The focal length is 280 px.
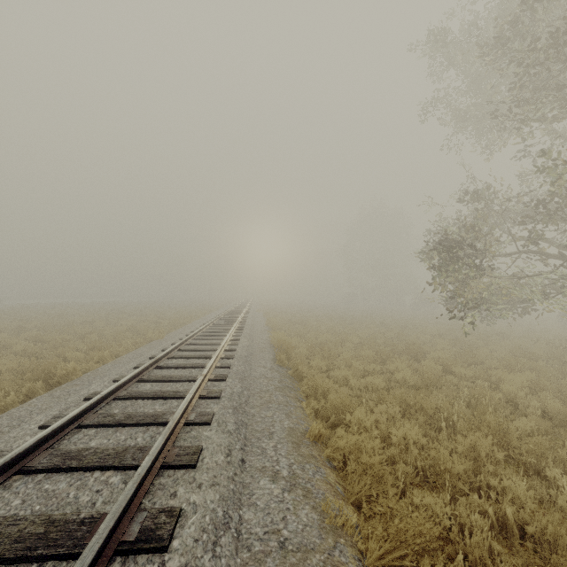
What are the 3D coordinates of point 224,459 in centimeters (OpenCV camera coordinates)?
(-76, 226, 364)

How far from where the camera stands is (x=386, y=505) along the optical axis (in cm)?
337

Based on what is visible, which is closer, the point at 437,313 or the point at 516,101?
the point at 516,101

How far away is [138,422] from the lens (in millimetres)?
4387

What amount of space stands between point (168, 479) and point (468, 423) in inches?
193

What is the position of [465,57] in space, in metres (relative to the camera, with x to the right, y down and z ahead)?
(8.56, -10.65, 13.34)

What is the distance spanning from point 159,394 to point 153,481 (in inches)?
102

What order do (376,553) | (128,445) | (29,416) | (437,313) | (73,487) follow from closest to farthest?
(376,553) < (73,487) < (128,445) < (29,416) < (437,313)

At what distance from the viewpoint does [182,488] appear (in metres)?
3.03

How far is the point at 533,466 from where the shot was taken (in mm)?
4320

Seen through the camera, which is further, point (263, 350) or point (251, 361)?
point (263, 350)

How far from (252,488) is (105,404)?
328 centimetres

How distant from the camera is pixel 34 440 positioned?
347cm

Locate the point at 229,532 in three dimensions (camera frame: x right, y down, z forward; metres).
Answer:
(-0.50, 2.29, 2.61)

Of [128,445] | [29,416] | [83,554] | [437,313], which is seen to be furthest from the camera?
[437,313]

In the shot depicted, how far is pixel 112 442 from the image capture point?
3.90 m

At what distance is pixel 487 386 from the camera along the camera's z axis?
8.08 metres

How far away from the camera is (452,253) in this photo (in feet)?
31.7

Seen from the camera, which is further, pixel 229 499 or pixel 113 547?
pixel 229 499

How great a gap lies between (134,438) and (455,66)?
20.9 m

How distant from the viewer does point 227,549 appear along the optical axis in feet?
8.02
